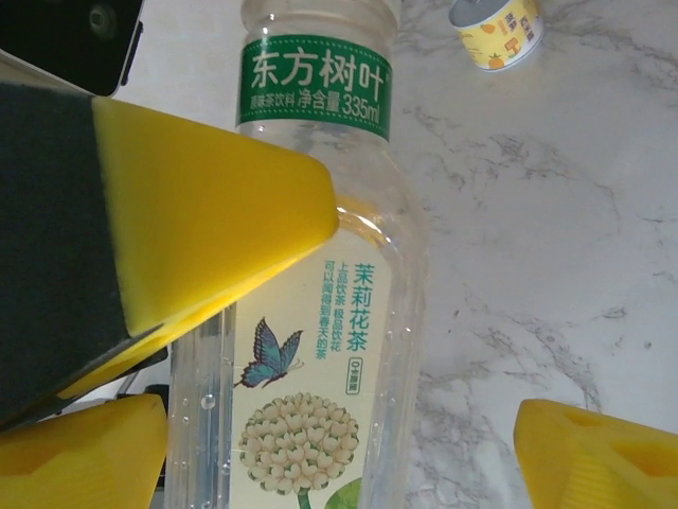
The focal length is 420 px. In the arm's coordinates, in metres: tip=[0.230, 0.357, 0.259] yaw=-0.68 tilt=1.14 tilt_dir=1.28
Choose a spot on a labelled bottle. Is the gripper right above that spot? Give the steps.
Labelled bottle: pixel (328, 334)
Going straight down, the gripper lands at: (341, 419)
Offset right in the image ≈ 0.011 m (as if seen from straight overhead; perspective puts the point's pixel left of the landing spot)
Offset up in the image ≈ 0.012 m
Image right, in the arm's axes = (cos(yaw), sin(yaw)) = (cos(-0.68), sin(-0.68)) = (0.778, -0.629)
Image up, in the arm's axes = (-sin(yaw), cos(yaw)) = (0.629, 0.778)
Move = offset right × image right + offset up × image up = 0.011 × (0.778, -0.629) + 0.012 × (0.629, 0.778) = (0.016, 0.002) m
Goal = tip + move = (0.230, 0.357) + (0.016, 0.002) = (0.246, 0.359) m
Distance to move = √(0.016² + 0.002²) = 0.016 m
Lined up (within 0.02 m)? 0.016 < 0.02, so yes
